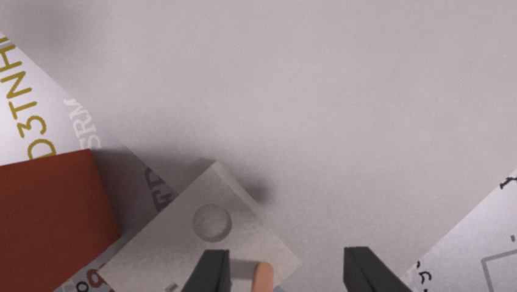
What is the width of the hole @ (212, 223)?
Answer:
2.1 cm
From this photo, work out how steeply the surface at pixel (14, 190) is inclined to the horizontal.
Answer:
90°
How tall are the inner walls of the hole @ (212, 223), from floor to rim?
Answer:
0.6 cm
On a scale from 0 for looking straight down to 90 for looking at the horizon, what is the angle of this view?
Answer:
7°
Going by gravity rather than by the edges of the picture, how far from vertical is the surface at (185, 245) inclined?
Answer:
90°
